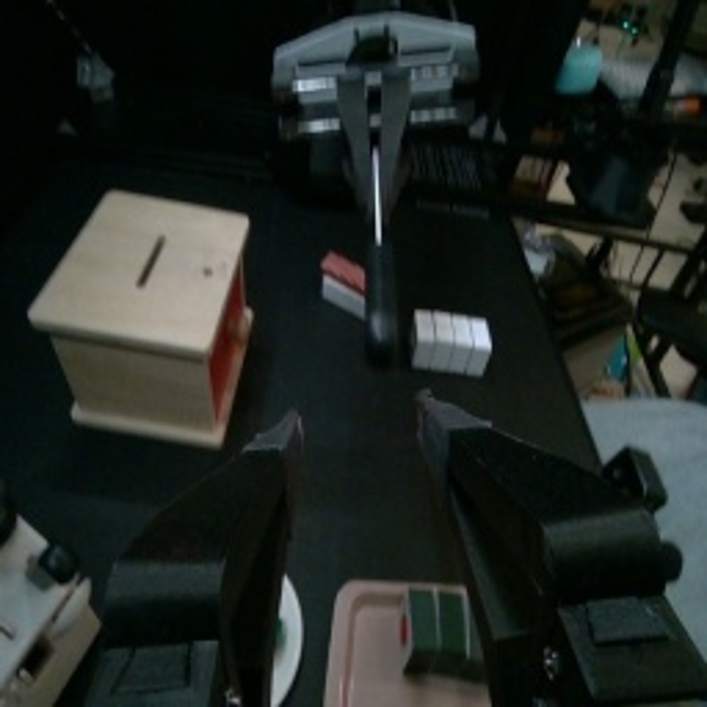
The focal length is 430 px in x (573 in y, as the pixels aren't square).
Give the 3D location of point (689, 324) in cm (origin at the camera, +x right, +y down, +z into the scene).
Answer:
(63.9, -4.6, 81.8)

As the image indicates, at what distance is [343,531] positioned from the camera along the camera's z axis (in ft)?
1.318

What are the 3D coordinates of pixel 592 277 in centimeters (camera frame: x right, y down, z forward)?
(55.8, -14.0, 101.0)

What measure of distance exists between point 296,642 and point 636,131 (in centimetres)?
81.1

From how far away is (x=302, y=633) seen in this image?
1.132ft

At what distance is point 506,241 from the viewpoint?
2.323 feet

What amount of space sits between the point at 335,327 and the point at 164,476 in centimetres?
23.6

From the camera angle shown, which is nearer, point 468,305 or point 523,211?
point 468,305

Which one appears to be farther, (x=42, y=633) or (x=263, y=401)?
(x=263, y=401)

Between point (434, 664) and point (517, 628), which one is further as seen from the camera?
point (434, 664)

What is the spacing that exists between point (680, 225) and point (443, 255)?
284.9cm

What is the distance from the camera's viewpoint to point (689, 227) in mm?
2694

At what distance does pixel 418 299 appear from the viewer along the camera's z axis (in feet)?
1.963

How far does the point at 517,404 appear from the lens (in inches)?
20.51

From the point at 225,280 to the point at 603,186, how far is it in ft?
2.330

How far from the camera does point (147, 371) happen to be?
0.370 meters

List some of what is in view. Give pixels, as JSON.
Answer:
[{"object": "cleaver", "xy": [376, 211]}]

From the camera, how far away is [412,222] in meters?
0.700
